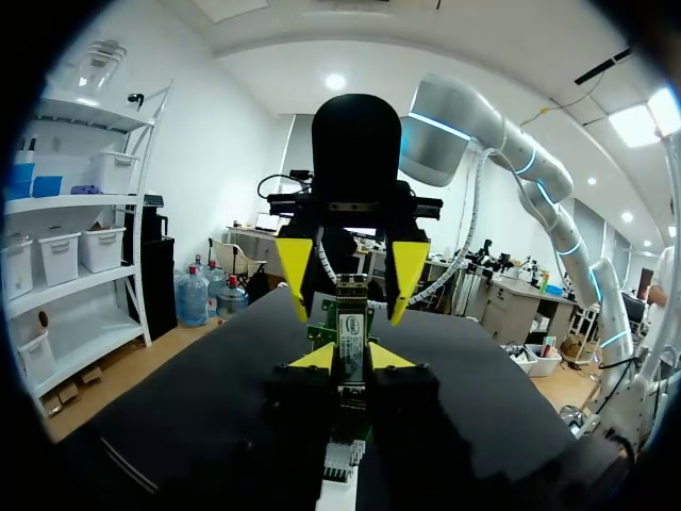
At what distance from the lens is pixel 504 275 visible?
236.3cm

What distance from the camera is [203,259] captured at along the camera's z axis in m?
2.162

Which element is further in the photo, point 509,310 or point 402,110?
point 402,110

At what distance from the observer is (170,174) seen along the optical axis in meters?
1.411

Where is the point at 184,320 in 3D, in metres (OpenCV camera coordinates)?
(-1.370, 0.500, 1.422)

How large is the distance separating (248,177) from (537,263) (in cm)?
436.7

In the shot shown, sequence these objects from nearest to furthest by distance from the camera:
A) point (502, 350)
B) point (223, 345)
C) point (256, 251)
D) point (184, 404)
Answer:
point (184, 404) < point (223, 345) < point (502, 350) < point (256, 251)

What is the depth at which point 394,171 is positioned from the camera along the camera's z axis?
167 millimetres

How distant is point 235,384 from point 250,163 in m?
3.089

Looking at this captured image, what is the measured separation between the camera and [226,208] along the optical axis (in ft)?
7.893

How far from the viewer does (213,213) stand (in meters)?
2.193

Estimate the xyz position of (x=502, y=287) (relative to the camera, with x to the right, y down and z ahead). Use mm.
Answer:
(1396, 254, 1707)

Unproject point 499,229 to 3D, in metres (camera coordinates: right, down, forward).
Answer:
(2.186, -0.454, 2.749)

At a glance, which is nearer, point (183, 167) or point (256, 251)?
point (183, 167)

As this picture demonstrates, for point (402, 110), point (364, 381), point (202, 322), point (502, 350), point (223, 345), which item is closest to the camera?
point (364, 381)

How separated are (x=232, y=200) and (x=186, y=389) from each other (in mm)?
2796

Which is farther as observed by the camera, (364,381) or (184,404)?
(184,404)

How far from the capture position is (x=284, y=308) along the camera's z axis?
568 millimetres

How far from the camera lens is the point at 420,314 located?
680mm

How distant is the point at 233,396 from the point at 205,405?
4.4cm

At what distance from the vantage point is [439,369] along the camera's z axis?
388mm

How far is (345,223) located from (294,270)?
70 millimetres

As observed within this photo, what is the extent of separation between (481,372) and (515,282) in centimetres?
227.2
